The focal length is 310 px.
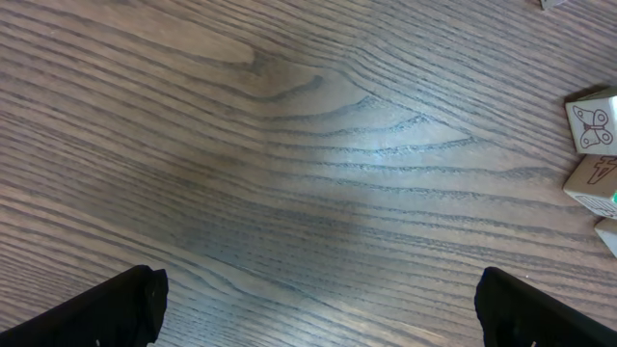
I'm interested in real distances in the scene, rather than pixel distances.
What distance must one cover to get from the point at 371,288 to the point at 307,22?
159 millimetres

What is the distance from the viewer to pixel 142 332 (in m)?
0.086

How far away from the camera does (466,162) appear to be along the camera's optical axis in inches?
7.19

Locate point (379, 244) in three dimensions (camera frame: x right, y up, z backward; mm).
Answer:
(42, -42, -187)

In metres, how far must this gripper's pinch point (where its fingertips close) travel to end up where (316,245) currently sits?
0.091

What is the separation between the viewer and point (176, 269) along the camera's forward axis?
0.186 metres

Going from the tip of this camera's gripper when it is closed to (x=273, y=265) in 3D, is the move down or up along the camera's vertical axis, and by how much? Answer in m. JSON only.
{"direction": "down", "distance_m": 0.021}

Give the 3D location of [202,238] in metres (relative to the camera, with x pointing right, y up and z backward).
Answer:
(-0.063, -0.038, -0.184)

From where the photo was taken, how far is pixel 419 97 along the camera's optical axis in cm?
17.8

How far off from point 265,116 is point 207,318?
127 millimetres

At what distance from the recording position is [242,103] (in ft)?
0.579

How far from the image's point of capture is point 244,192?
182 mm

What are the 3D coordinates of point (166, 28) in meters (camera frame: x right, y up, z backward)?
(-0.079, 0.081, -0.172)

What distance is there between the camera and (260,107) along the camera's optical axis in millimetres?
177

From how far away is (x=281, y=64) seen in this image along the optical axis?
0.175 meters

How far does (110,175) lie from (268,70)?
10.9cm

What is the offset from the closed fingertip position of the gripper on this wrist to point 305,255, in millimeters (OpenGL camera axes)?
(-2, -15, -91)

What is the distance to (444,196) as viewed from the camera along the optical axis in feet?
0.605

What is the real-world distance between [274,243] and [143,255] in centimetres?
7.8

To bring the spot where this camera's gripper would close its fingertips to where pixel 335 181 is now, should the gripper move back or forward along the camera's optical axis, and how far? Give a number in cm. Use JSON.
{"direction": "forward", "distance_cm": 8.7}

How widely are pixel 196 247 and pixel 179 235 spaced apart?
0.012m

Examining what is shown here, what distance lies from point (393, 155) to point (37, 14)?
0.212 metres
